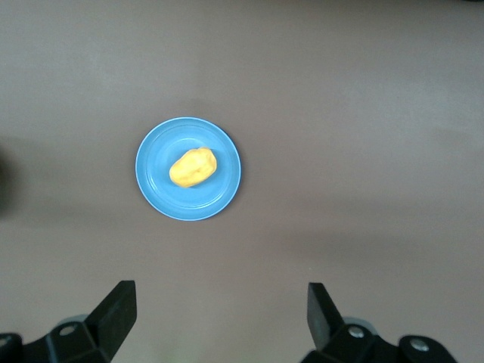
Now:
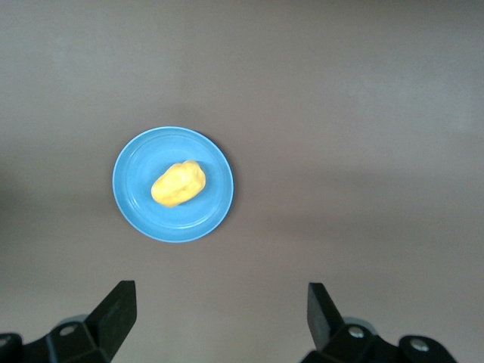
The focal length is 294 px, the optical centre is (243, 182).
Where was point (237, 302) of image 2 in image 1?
[240, 279]
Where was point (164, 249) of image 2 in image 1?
[177, 228]
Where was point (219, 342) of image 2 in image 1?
[223, 318]
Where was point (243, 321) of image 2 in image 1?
[245, 297]
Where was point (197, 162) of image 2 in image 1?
[210, 149]
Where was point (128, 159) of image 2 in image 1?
[149, 146]
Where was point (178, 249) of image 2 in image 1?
[190, 228]
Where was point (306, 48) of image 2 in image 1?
[306, 53]
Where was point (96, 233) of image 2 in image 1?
[117, 212]
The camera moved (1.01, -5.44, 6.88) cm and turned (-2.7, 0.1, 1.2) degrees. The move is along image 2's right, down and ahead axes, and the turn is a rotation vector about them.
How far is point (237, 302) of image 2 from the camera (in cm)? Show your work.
Same point in image 1: (240, 279)
Lens distortion: small
Corrected for the turn = (240, 279) rotated by (2.7, -0.1, -1.2) degrees = (241, 264)
Disparity in y = 264 − 302 = -38 px
Pixels from centre = 264 − 182 = 82 px
Depth = (focal length × move down − pixels from centre × move ahead) ÷ disparity = (294 × (-5.44) − 82 × 6.88) ÷ (-38) = (-1599.36 − 564.16) ÷ (-38) = -2163.52 ÷ (-38) = 56.9 cm
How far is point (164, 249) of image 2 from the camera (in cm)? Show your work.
Same point in image 1: (177, 228)
Lens distortion: small
Corrected for the turn = (177, 228) rotated by (2.7, -0.1, -1.2) degrees = (178, 215)
Disparity in y = 215 − 249 = -34 px
Pixels from centre = 215 − 182 = 33 px
Depth = (focal length × move down − pixels from centre × move ahead) ÷ disparity = (294 × (-5.44) − 33 × 6.88) ÷ (-34) = (-1599.36 − 227.04) ÷ (-34) = -1826.4 ÷ (-34) = 53.7 cm
